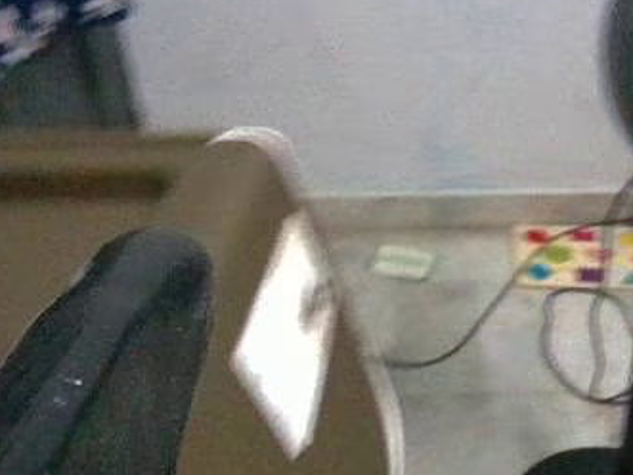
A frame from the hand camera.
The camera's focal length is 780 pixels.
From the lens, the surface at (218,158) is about 13.4 inches away.
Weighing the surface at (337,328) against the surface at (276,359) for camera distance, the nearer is the surface at (276,359).
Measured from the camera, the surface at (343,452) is 13.2 inches away.
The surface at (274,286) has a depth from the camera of 12.2 inches.
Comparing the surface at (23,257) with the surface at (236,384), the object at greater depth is the surface at (23,257).
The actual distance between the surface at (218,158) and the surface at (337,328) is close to 3.7 inches.
